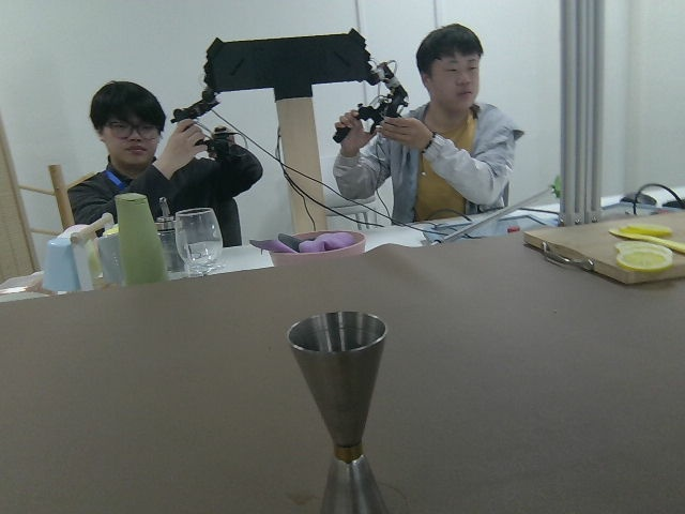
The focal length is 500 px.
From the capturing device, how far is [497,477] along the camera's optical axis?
29.7 centimetres

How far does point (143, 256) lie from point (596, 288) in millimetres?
664

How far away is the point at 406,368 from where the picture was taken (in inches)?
17.21

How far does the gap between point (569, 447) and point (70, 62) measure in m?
2.655

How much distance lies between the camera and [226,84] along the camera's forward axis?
1.284m

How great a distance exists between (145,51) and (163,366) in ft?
7.572

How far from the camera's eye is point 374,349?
0.219 meters

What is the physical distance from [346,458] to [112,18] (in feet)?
8.581

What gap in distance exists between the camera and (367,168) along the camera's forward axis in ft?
5.238

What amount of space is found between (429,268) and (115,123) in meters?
0.986

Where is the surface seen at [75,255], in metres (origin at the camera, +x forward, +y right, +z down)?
(0.852, -0.458, -0.008)

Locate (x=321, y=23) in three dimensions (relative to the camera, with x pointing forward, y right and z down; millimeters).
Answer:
(2500, -108, -1190)

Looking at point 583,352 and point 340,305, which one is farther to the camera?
point 340,305

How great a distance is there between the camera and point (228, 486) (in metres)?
0.309

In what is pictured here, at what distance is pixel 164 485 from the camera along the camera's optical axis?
31.4 cm

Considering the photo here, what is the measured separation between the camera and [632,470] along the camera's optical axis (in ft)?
0.957

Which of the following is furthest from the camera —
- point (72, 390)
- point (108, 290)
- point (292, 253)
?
point (292, 253)

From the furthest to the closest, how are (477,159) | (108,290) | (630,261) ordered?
(477,159) → (108,290) → (630,261)

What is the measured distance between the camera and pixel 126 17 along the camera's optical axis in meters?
2.313

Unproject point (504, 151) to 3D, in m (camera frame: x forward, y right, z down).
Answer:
(1.504, 0.488, -0.327)

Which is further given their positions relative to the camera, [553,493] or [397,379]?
[397,379]

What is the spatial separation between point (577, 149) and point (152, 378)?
728 millimetres

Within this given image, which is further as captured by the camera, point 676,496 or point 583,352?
point 583,352
